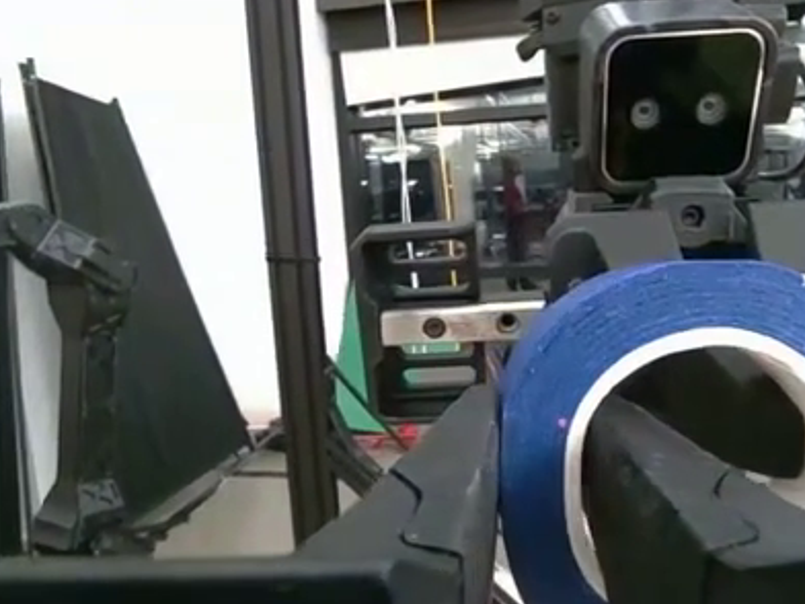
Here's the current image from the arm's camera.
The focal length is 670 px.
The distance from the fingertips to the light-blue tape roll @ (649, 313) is 2.4cm.
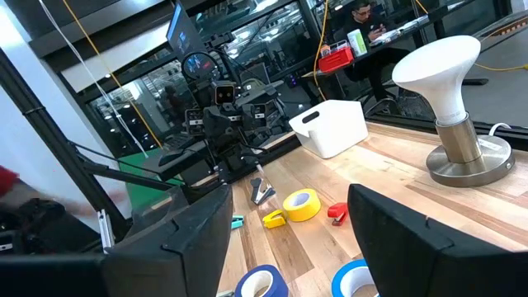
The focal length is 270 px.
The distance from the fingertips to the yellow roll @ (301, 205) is 33.7cm.
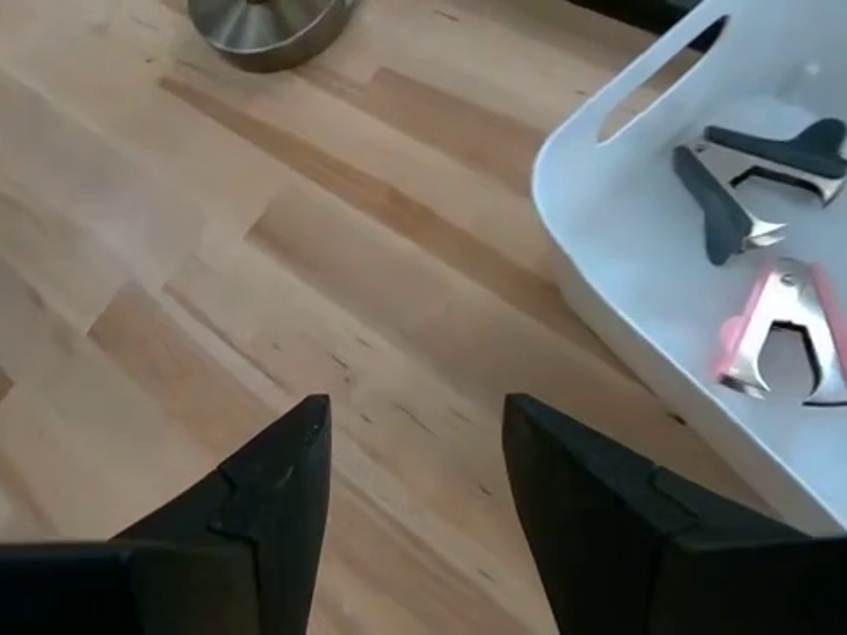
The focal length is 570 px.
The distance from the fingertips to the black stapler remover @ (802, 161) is 18.7cm.
